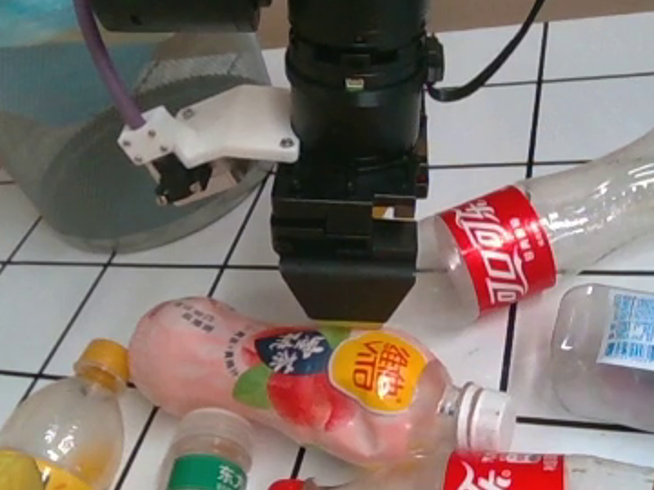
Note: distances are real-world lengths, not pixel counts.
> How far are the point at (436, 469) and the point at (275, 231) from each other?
Approx. 4.7 inches
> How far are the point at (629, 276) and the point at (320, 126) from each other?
Approx. 8.5 inches
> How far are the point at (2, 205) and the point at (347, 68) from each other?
Approx. 18.5 inches
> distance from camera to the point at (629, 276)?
Approx. 15.9 inches
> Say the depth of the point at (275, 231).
Approx. 12.1 inches
